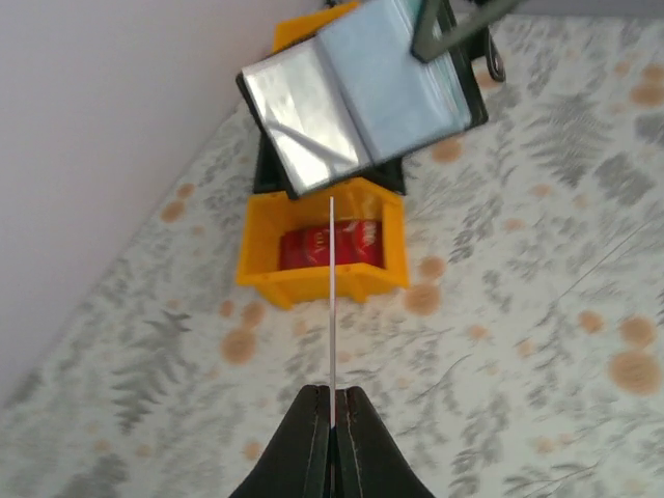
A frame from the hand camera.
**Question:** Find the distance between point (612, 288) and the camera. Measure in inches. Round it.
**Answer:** Approx. 18 in

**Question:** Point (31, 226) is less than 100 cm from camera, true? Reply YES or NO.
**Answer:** YES

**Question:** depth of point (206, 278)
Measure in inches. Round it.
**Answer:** Approx. 23 in

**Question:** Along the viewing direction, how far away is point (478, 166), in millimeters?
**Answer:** Approx. 570 mm

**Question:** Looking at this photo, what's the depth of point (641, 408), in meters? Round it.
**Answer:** Approx. 0.39 m

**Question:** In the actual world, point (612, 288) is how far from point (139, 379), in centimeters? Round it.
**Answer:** Approx. 54 cm

